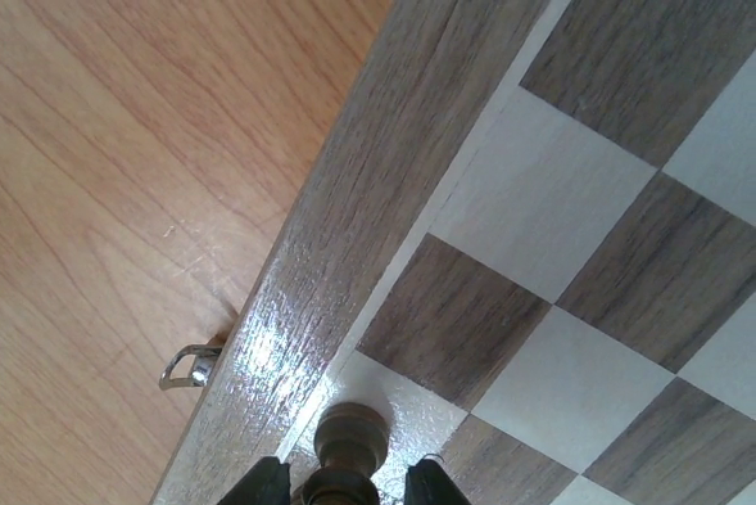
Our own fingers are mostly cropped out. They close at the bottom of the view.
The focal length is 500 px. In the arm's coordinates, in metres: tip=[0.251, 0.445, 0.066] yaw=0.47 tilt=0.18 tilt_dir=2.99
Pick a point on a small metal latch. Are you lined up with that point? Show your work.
Small metal latch: pixel (207, 354)
Where the gripper would land: (351, 485)
Gap right in the image ≈ -0.043 m
Gap up in the image ≈ 0.007 m
Image right, in the arm's axes = (cos(yaw), sin(yaw)) = (cos(0.47), sin(0.47)) = (0.892, 0.453)
Image up, in the arm's axes = (-sin(yaw), cos(yaw)) = (-0.453, 0.892)
Move = gap right * image right + gap up * image up = -0.043 * (0.892, 0.453) + 0.007 * (-0.453, 0.892) = (-0.042, -0.013) m
Goal = tip + move = (0.251, 0.445) + (-0.042, -0.013) = (0.209, 0.432) m
Length of the move = sqrt((-0.042)^2 + (-0.013)^2) = 0.044 m
Lined up (within 0.02 m)? 0.044 >= 0.02, so no
